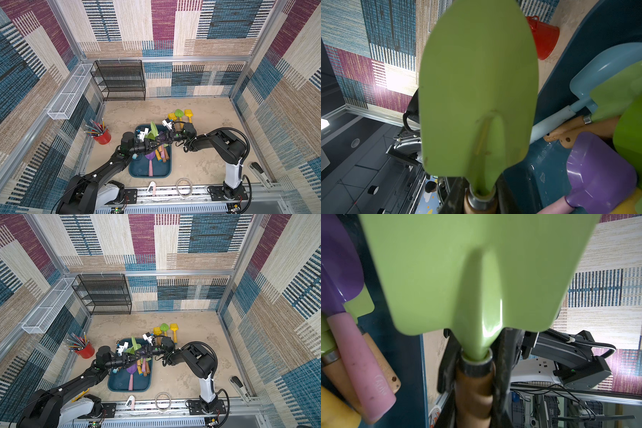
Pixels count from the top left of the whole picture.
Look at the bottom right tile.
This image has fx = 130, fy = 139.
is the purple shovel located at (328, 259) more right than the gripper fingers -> no
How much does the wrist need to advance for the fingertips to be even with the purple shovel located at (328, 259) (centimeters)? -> 7.5 cm
